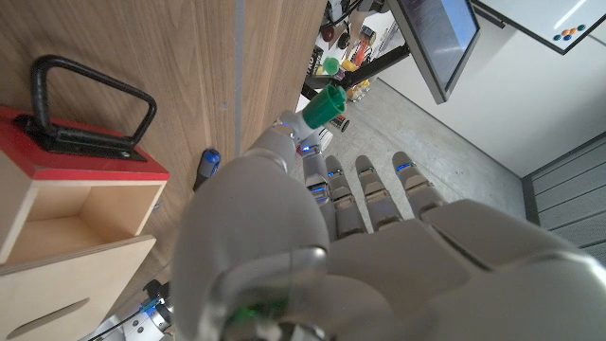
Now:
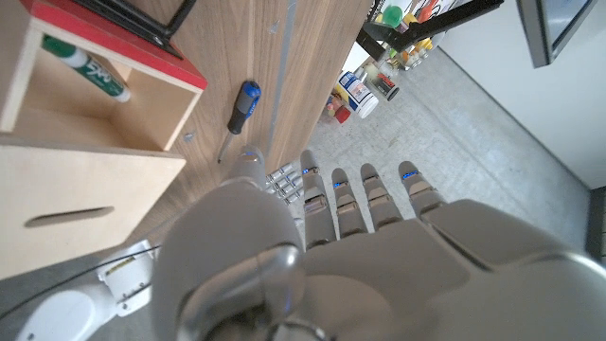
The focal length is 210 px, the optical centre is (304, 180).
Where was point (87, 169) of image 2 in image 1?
[67, 273]
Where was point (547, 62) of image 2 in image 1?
[444, 100]
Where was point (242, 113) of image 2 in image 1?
[206, 177]
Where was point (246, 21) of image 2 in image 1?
[200, 108]
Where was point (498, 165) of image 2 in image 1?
[445, 170]
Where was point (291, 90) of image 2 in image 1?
[249, 145]
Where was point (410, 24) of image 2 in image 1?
[346, 72]
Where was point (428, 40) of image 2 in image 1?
[364, 81]
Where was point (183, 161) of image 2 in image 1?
[153, 240]
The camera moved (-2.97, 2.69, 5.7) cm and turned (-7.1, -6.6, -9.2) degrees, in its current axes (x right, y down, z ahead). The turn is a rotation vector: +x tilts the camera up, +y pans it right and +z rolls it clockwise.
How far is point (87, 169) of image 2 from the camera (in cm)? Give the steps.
In image 1: (67, 273)
Lens distortion: small, but non-square pixels can throw off triangulation
Depth by eye ≈ 16.6 cm
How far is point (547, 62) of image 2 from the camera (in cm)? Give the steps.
In image 1: (444, 100)
Lens distortion: small, but non-square pixels can throw off triangulation
Depth by eye ≈ 41.9 cm
